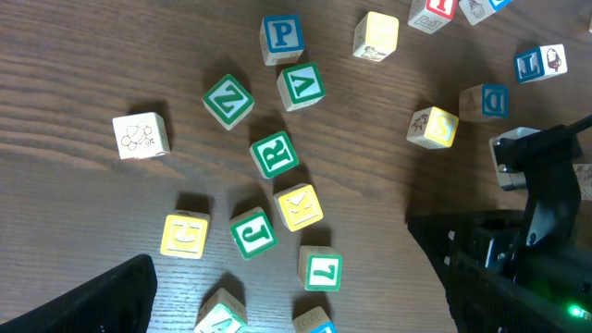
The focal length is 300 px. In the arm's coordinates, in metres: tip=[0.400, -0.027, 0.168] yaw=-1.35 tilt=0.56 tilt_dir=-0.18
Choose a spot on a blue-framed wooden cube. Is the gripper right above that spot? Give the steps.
Blue-framed wooden cube: pixel (280, 33)
Spot straight below the gripper: (252, 218)
Offset right in the picture ≈ 0.019 m
Offset up in the picture ≈ 0.148 m
Picture right, in the arm's axes = (cos(yaw), sin(yaw)) = (cos(-1.35), sin(-1.35)) = (0.219, -0.976)
Picture up, in the arm's axes = (-sin(yaw), cos(yaw)) = (0.976, 0.219)
Move = offset right × picture right + offset up × picture up = 0.019 × (0.219, -0.976) + 0.148 × (0.976, 0.219) = (0.149, 0.014) m
New position = tip + move = (0.400, -0.027) + (0.149, 0.014) = (0.549, -0.013) m
Distance to move = √(0.149² + 0.014²) = 0.150 m
Lined up (within 0.02 m)? 0.150 ≥ 0.02, so no
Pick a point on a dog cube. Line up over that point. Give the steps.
Dog cube: pixel (186, 225)
Spot straight below the gripper: (252, 218)
Offset right in the picture ≈ -0.049 m
Offset up in the picture ≈ -0.004 m
Picture right, in the arm's axes = (cos(yaw), sin(yaw)) = (cos(-1.35), sin(-1.35)) = (0.219, -0.976)
Picture up, in the arm's axes = (-sin(yaw), cos(yaw)) = (0.976, 0.219)
Move = offset right × picture right + offset up × picture up = -0.049 × (0.219, -0.976) + (-0.004) × (0.976, 0.219) = (-0.015, 0.047) m
New position = tip + move = (0.400, -0.027) + (-0.015, 0.047) = (0.385, 0.020) m
Distance to move = √((-0.015)² + 0.047²) = 0.049 m
Already lined up (within 0.02 m)? 0.049 ≥ 0.02, so no
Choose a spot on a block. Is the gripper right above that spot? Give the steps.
Block: pixel (141, 132)
Spot straight below the gripper: (252, 218)
Offset right in the picture ≈ -0.082 m
Offset up in the picture ≈ 0.064 m
Picture right, in the arm's axes = (cos(yaw), sin(yaw)) = (cos(-1.35), sin(-1.35)) = (0.219, -0.976)
Picture up, in the arm's axes = (-sin(yaw), cos(yaw)) = (0.976, 0.219)
Move = offset right × picture right + offset up × picture up = -0.082 × (0.219, -0.976) + 0.064 × (0.976, 0.219) = (0.045, 0.094) m
New position = tip + move = (0.400, -0.027) + (0.045, 0.094) = (0.445, 0.067) m
Distance to move = √(0.045² + 0.094²) = 0.104 m
Lined up (within 0.02 m)? 0.104 ≥ 0.02, so no
